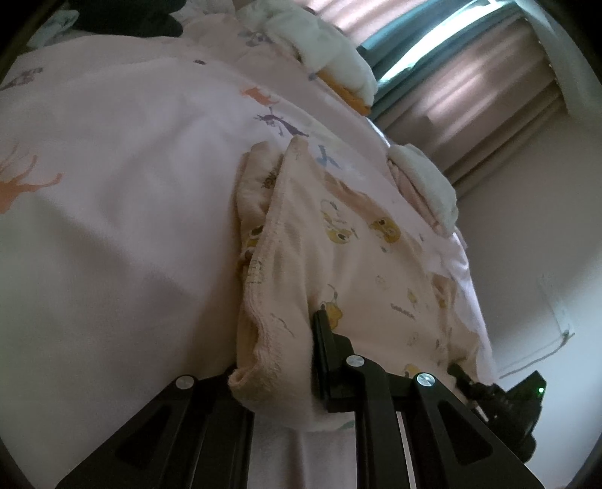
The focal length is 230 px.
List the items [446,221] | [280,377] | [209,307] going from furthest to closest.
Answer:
[446,221], [209,307], [280,377]

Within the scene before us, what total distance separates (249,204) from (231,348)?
76 millimetres

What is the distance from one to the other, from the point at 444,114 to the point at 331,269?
5.158 ft

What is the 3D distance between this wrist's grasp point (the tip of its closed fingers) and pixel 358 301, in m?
0.040

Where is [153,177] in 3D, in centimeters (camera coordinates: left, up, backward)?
(7.9, 4.3, -10.1)

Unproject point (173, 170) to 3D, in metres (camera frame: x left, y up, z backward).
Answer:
(0.075, 0.051, -0.113)

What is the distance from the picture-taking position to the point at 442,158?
126.8 centimetres

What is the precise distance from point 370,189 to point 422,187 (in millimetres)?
245

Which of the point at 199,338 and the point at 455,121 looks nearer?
the point at 199,338

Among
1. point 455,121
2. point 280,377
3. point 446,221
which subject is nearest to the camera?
point 280,377

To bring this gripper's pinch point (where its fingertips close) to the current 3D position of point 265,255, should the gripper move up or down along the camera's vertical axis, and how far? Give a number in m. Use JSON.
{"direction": "up", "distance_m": 0.036}

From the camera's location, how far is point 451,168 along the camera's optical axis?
132.1cm

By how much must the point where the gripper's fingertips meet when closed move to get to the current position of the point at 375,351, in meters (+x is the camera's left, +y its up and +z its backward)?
(-0.045, -0.022, -0.003)

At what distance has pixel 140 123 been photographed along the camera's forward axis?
0.111 m

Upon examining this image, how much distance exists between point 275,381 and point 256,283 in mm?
37

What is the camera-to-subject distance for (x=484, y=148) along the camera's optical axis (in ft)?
3.739

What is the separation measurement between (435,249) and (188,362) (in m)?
0.633

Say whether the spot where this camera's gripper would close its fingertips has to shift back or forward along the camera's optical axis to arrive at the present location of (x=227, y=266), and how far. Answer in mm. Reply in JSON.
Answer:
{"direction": "back", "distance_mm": 23}

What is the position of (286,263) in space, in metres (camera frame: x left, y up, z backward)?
(0.007, -0.002, -0.098)

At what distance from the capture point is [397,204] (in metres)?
0.475

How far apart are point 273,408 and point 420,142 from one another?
159.4cm

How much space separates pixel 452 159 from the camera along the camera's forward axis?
125.6 centimetres

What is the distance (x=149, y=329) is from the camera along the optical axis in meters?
0.067

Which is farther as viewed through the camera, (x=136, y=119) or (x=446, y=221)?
(x=446, y=221)

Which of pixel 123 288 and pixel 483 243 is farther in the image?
pixel 483 243

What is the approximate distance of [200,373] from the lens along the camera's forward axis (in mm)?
72

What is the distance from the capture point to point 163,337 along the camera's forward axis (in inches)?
2.73
